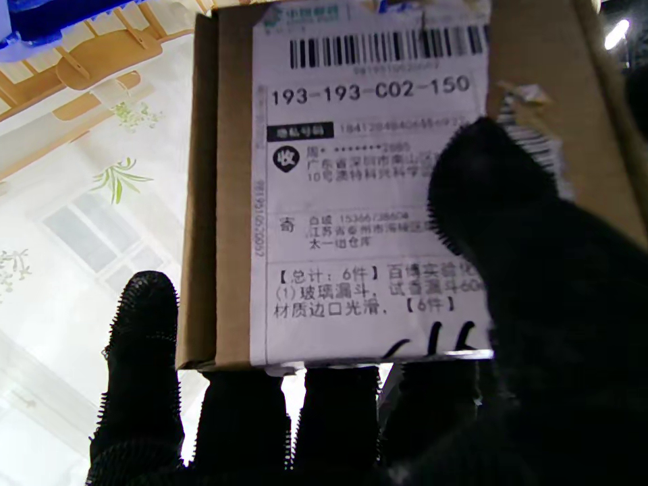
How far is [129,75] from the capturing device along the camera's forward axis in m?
0.582

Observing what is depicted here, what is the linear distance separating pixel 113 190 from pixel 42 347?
23.0 cm

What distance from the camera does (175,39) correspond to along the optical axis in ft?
2.127

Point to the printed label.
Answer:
[360, 202]

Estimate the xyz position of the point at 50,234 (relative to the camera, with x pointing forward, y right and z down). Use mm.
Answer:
(480, -364, -11)

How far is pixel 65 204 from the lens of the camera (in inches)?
19.51

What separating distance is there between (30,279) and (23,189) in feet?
0.391

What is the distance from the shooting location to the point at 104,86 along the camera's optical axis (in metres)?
0.555

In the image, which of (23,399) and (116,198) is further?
(116,198)

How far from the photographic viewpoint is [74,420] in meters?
0.466

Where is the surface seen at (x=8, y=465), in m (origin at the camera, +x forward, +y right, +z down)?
(0.418, -0.373, 0.263)

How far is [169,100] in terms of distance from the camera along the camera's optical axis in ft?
2.031

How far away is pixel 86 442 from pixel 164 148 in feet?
1.436

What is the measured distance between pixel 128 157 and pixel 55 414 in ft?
1.197

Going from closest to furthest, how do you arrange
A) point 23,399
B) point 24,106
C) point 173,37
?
point 23,399 < point 24,106 < point 173,37

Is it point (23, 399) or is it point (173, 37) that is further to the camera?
point (173, 37)

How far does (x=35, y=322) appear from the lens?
0.457 m

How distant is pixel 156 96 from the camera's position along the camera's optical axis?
605mm
